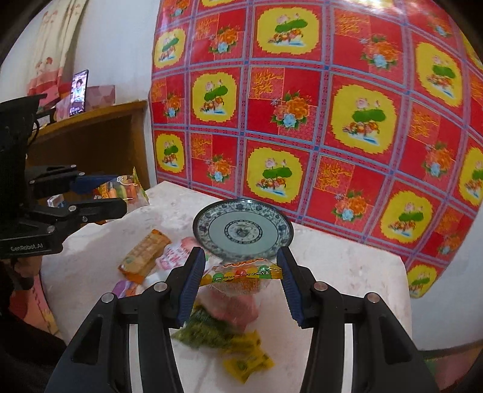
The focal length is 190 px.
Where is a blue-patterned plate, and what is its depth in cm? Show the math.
Pixel: (241, 231)
Endpoints: (194, 234), (292, 226)
Apparent span = sqrt((292 - 194)^2 + (234 - 226)^2) = 98 px
True span: about 17.2 cm
Depth = focal length * true span / apparent span = 190 * 17.2 / 98 = 33.3 cm
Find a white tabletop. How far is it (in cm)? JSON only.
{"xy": [347, 272], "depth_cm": 24.8}
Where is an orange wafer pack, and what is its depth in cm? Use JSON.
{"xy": [145, 255], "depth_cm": 23.3}
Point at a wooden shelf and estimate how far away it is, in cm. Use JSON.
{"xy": [91, 136], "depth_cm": 55.8}
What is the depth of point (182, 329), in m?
0.14
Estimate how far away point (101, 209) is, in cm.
11.6
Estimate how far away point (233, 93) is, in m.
0.32
